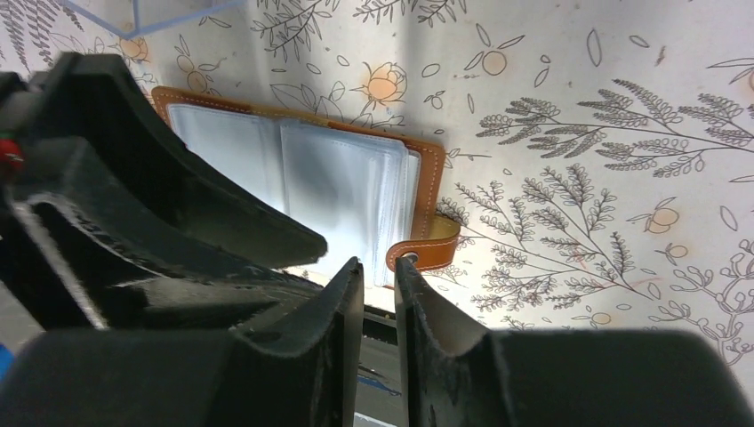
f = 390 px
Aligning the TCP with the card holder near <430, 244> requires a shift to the right.
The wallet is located 6 cm from the end effector's fingertips.
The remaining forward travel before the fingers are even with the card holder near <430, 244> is 3 cm.
